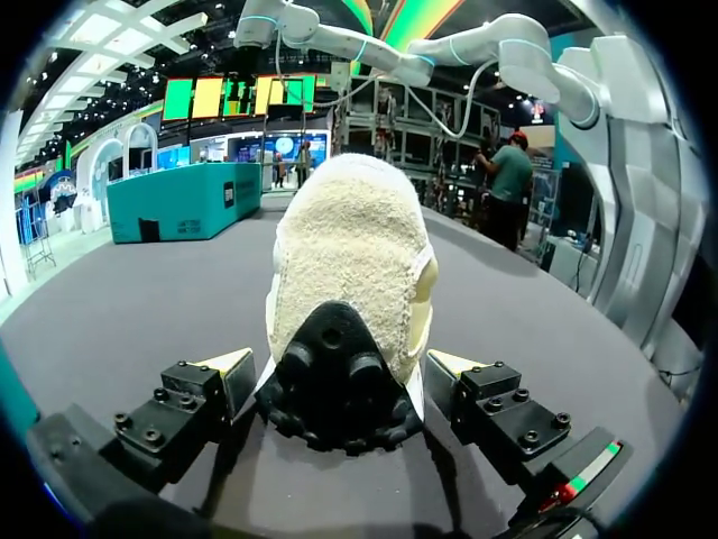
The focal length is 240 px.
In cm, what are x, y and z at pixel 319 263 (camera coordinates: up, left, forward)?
(0.2, 1.0, 7.1)

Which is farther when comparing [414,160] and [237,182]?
[414,160]

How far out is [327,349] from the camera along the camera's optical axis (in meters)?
0.06

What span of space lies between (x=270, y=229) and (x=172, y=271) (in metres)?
0.23

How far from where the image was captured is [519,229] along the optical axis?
1.97 m

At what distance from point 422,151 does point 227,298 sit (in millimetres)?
2505

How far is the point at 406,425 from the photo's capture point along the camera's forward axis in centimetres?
9.0

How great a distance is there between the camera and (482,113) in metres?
1.95

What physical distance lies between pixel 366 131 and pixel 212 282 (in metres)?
2.31

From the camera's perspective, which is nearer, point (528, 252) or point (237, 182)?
point (237, 182)

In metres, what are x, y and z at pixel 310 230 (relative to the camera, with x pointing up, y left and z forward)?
(0.012, 0.013, 0.073)

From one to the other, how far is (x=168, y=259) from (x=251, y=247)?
0.461 feet

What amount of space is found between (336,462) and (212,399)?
2.59 inches

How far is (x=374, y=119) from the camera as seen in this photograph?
196.7 cm

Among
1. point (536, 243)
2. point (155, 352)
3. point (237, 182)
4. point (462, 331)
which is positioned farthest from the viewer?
point (536, 243)

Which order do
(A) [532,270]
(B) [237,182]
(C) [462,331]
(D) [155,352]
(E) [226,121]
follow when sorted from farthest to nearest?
1. (E) [226,121]
2. (B) [237,182]
3. (A) [532,270]
4. (C) [462,331]
5. (D) [155,352]

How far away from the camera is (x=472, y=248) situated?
42.2 cm

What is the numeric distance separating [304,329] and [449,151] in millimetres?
2739

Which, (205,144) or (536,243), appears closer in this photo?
(536,243)

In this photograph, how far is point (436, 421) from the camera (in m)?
0.11

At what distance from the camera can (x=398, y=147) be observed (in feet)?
7.12

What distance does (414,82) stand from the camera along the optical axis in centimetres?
54.7

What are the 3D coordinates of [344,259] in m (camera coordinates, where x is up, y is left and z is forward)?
(0.003, 0.002, 0.069)
